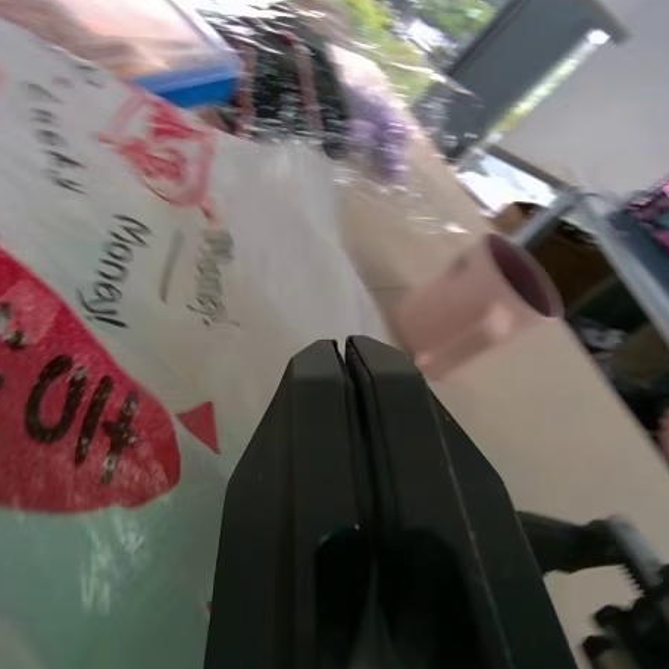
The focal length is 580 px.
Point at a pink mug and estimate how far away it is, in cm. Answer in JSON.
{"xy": [494, 290], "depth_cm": 36.9}
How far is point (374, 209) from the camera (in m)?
0.486
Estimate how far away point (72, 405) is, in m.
0.078
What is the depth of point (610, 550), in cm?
22.5
